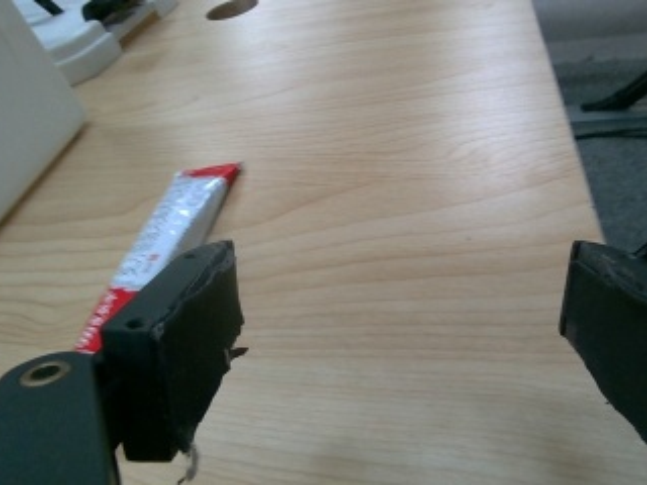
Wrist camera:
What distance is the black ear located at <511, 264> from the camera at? I can't spot any black ear.
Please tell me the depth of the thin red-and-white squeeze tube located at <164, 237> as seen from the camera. ~0.178 m
